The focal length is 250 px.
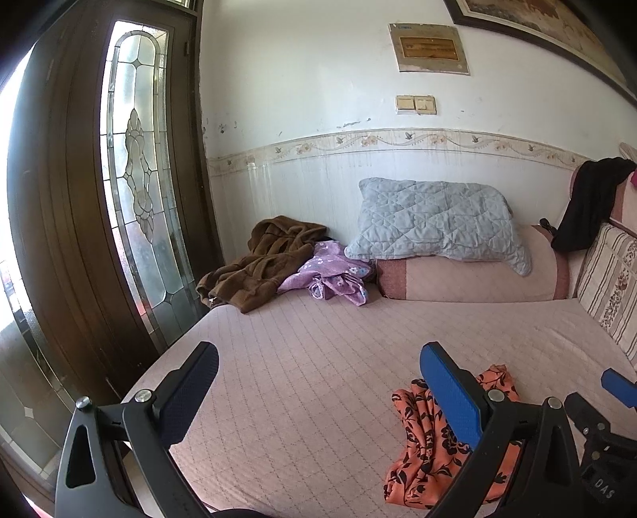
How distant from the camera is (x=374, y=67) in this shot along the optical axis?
768 millimetres

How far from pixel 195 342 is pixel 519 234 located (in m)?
1.097

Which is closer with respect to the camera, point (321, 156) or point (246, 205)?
point (321, 156)

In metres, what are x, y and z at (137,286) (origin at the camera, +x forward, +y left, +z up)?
(0.790, 0.725, -0.051)

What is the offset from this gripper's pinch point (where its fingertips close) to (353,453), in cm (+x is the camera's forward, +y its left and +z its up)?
(18.7, -6.0, -25.9)

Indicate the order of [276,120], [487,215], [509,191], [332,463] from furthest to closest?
[276,120] → [509,191] → [487,215] → [332,463]

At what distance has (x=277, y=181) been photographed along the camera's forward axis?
1.113 metres

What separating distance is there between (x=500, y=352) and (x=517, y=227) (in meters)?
0.445

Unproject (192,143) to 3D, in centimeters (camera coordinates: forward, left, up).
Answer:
(98.2, 62.5, 65.3)

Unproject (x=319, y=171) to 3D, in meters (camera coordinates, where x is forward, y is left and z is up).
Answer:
(1.037, -0.009, 0.459)

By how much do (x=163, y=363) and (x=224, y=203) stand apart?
0.932 metres

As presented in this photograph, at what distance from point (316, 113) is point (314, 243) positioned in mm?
602

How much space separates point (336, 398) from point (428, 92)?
1.155 meters

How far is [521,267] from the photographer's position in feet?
2.030

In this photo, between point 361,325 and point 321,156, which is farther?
point 321,156

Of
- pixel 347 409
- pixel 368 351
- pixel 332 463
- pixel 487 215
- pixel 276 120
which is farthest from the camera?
pixel 276 120

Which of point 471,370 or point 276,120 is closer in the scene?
point 471,370

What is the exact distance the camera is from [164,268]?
0.927 meters

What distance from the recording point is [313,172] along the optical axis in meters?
1.045

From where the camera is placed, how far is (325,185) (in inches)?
41.51

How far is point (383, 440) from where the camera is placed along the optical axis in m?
0.331

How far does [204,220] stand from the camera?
3.731ft

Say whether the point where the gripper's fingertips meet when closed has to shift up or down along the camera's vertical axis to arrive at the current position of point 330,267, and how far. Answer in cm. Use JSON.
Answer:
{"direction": "up", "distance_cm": 5.5}

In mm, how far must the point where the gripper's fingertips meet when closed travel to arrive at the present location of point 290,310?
642

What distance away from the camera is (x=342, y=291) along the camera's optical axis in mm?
761

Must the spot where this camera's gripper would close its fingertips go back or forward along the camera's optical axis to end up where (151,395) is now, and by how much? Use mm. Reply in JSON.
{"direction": "back", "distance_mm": 67}

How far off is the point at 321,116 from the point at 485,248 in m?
0.857
